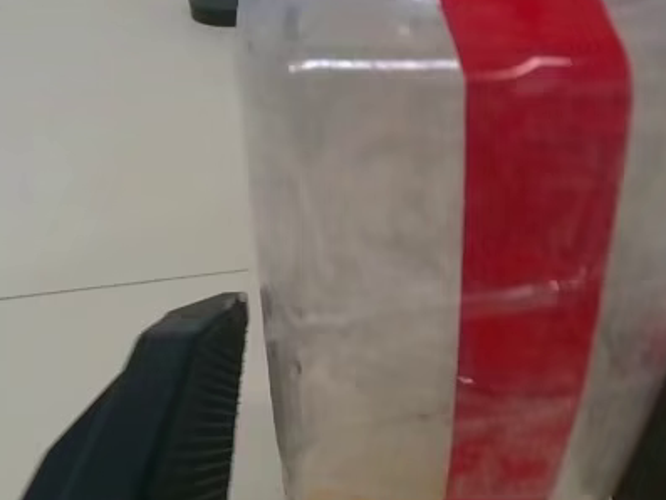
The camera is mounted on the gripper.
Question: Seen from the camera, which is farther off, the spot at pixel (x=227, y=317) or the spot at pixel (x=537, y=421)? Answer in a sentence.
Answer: The spot at pixel (x=227, y=317) is farther.

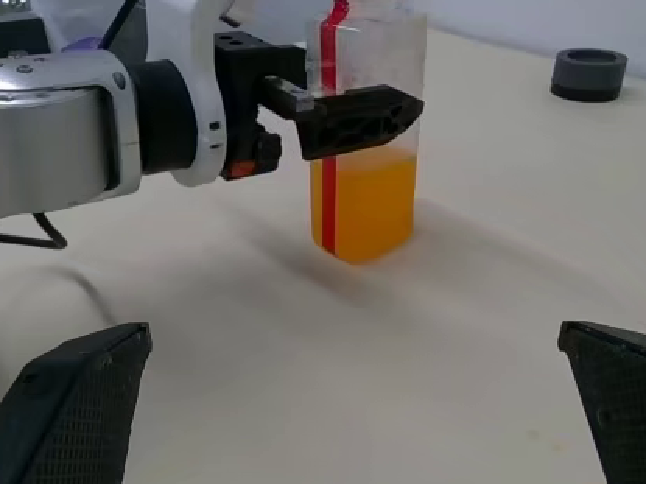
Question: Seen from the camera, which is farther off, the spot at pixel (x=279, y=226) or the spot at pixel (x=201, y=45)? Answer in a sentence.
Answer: The spot at pixel (x=279, y=226) is farther.

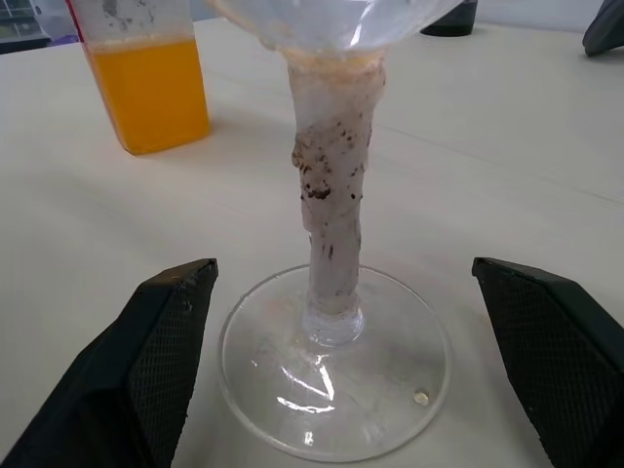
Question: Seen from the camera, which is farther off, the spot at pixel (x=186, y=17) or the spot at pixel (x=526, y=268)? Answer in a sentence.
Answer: The spot at pixel (x=186, y=17) is farther.

